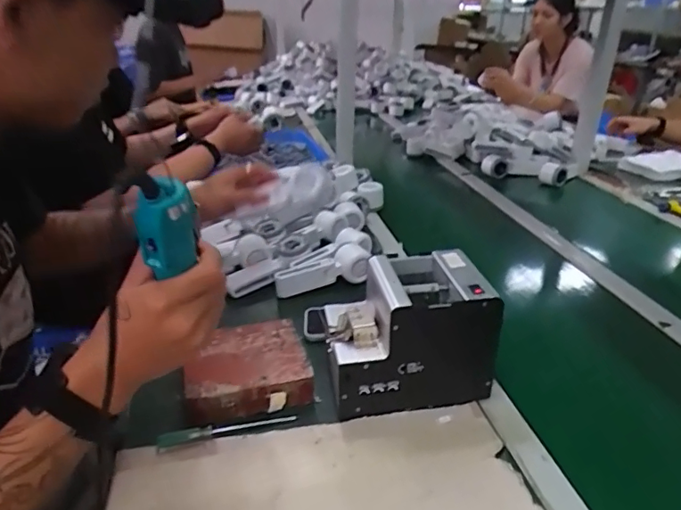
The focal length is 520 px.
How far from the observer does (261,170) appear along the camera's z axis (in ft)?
2.58

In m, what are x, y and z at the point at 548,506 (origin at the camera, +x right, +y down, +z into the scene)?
(0.197, 0.238, 0.491)

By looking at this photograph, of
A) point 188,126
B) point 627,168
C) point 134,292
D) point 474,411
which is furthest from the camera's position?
point 627,168

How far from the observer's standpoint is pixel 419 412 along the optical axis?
601 mm

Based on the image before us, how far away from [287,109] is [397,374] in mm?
1637

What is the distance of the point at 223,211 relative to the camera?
2.607 feet

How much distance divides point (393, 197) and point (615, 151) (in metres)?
0.66

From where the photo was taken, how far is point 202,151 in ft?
3.96

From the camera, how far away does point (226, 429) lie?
568 millimetres

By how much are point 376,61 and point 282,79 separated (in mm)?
398

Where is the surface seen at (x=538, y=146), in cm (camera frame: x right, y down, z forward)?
(53.8, -29.4, 141.0)

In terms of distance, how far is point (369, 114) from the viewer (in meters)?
1.99

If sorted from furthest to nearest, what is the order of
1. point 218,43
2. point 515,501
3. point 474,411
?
1. point 218,43
2. point 474,411
3. point 515,501

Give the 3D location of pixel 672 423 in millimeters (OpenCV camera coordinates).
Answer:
(483, 245, 757)

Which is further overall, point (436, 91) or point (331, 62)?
point (436, 91)

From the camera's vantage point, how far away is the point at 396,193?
163.9cm

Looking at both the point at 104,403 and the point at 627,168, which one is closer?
the point at 104,403

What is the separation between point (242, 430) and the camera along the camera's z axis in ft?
1.87

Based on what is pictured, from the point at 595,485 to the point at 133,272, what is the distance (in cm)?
72.1

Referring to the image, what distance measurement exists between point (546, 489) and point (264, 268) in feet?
1.69

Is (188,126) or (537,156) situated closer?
(188,126)

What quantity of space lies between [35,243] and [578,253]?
1.33 m

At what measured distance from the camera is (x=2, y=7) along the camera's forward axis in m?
0.37
